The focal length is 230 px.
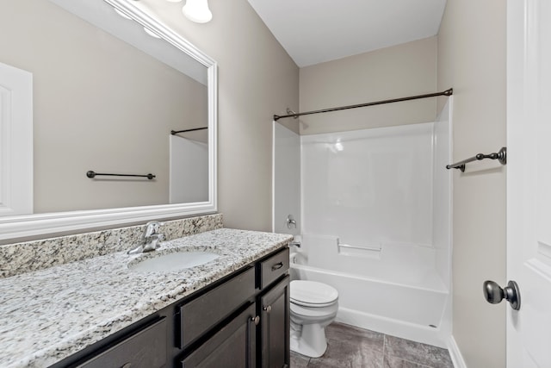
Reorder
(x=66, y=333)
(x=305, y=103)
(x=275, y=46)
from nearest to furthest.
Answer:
(x=66, y=333) < (x=275, y=46) < (x=305, y=103)

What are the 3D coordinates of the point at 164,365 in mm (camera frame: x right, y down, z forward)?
(-287, 471, 608)

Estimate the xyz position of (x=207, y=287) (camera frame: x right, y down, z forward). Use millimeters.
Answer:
(-217, 327, 743)

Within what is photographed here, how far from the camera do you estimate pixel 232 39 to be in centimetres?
171

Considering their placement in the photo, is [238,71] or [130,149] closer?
[130,149]

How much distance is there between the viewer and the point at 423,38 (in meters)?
2.36

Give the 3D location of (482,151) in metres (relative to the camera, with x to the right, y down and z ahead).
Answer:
(1.02, -0.16, 1.16)

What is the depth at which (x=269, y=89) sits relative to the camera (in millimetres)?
2215

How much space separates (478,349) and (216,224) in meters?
1.55

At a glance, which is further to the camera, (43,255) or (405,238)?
(405,238)

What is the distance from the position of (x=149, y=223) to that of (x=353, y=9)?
7.25 ft

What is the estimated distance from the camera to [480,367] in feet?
3.80

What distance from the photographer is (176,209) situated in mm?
1245

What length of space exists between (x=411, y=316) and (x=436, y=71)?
2.29m

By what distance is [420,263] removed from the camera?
231 centimetres

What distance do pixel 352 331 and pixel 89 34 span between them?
97.2 inches

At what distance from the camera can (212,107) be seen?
1497 mm

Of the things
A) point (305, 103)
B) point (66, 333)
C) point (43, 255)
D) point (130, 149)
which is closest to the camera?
point (66, 333)

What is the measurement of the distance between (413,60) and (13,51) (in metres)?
2.94

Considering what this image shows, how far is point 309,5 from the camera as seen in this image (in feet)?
6.25

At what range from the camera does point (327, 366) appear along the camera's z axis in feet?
5.10

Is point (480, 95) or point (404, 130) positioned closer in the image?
point (480, 95)

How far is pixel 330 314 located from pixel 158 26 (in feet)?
6.48
